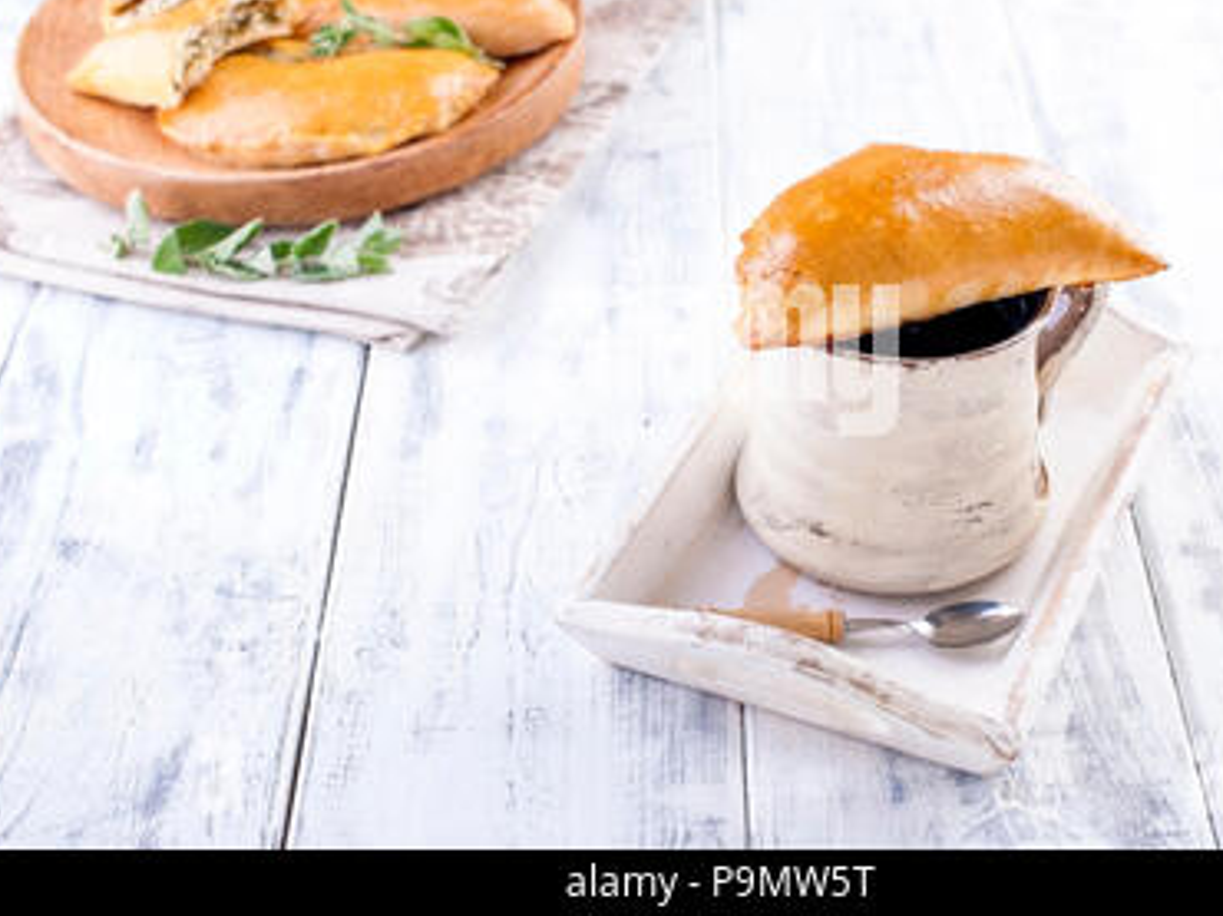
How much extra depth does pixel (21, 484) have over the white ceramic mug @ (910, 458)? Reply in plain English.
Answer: Looks like 0.14 m.
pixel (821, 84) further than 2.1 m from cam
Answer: no
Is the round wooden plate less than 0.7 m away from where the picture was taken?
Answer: no
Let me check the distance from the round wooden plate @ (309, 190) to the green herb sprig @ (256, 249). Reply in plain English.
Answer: approx 0.03 m
